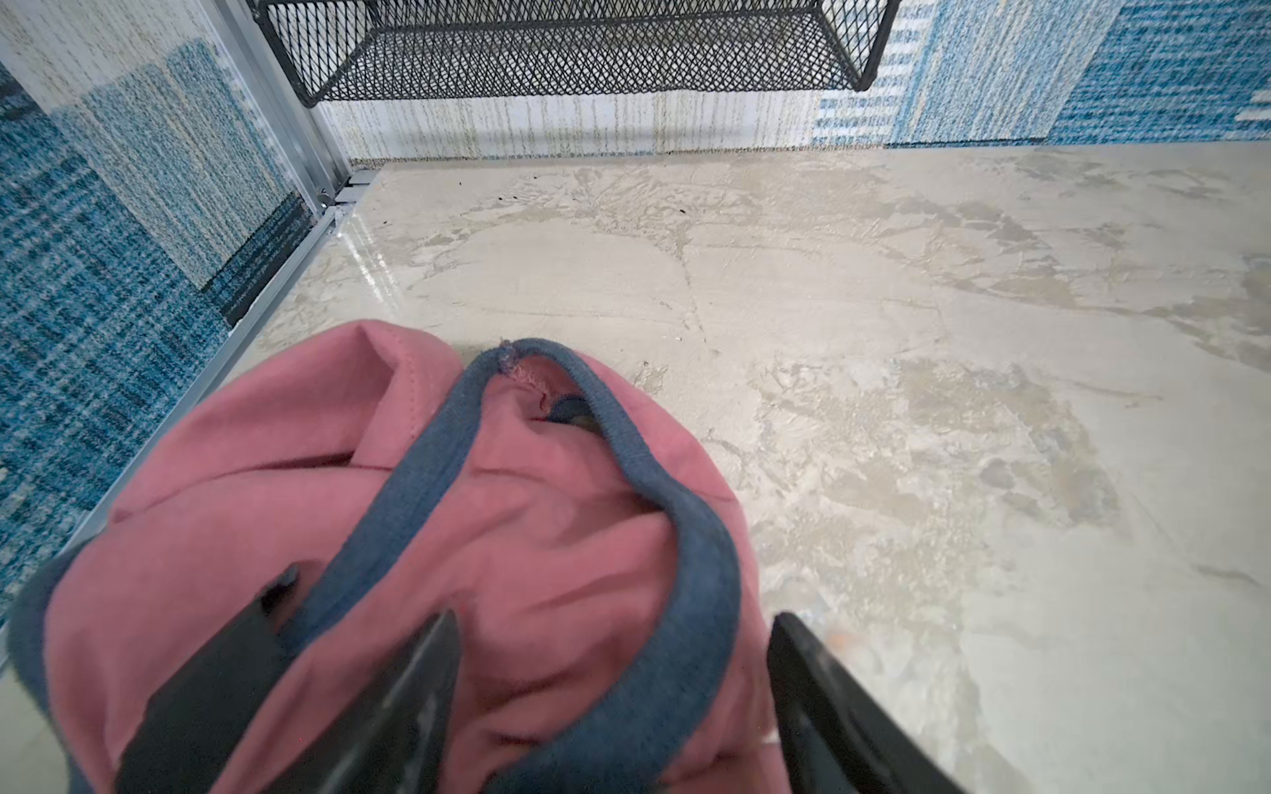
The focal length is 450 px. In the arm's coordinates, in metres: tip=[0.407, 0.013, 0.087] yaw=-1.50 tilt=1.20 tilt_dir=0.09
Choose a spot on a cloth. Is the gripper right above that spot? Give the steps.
Cloth: at (553, 508)
Spot straight below the gripper: (619, 703)
Gap right in the picture ~ -0.015 m
Gap up in the picture ~ 0.032 m
Picture right, in the arm's axes = (cos(yaw), sin(yaw)) = (cos(-1.50), sin(-1.50)) = (0.071, -0.997)
Picture up, in the arm's axes = (-sin(yaw), cos(yaw)) = (0.997, 0.071)
Move = gap right * picture right + gap up * picture up = -0.015 * (0.071, -0.997) + 0.032 * (0.997, 0.071) = (0.031, 0.017) m
Target = tip + move = (0.407, 0.013) + (0.031, 0.017) = (0.438, 0.030) m
Distance to move = sqrt(0.031**2 + 0.017**2) = 0.035 m
Lined up (within 0.02 m)? 0.035 >= 0.02, so no
